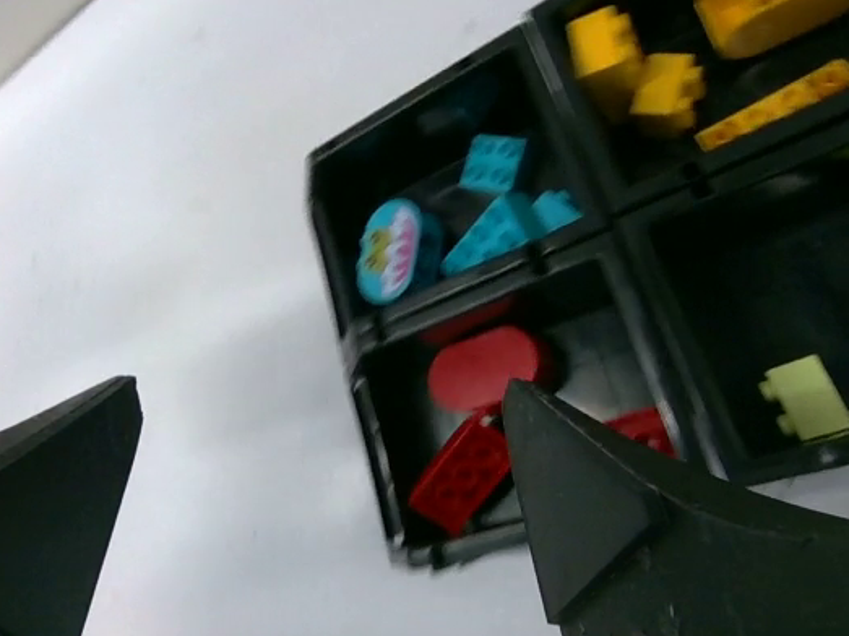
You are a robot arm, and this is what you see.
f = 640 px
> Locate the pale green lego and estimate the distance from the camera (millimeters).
column 805, row 398, 264 millimetres
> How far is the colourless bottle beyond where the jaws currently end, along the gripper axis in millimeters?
I can't find the colourless bottle in this picture.
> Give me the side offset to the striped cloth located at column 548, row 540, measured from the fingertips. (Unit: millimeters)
This photo doesn't show any striped cloth.
